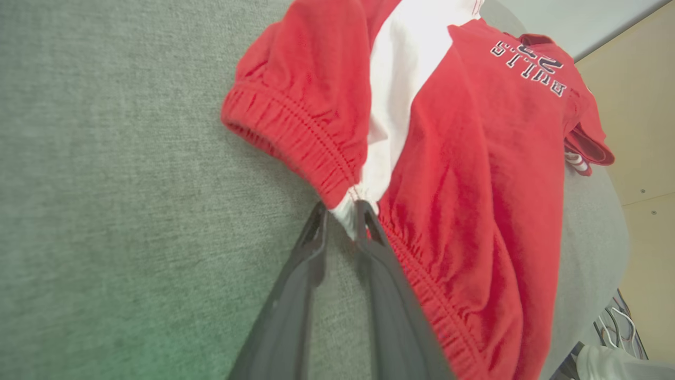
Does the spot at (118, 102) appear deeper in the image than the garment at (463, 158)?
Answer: No
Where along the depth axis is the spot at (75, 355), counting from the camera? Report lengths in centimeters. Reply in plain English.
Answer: From where the picture was taken, the spot at (75, 355) is about 7.2 centimeters away.
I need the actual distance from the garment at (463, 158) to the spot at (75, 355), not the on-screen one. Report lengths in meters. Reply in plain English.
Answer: The distance from the garment at (463, 158) to the spot at (75, 355) is 0.164 meters.
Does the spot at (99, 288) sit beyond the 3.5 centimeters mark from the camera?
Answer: Yes
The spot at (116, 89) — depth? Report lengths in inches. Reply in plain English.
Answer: The spot at (116, 89) sits 3.8 inches from the camera.
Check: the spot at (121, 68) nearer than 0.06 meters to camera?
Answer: No
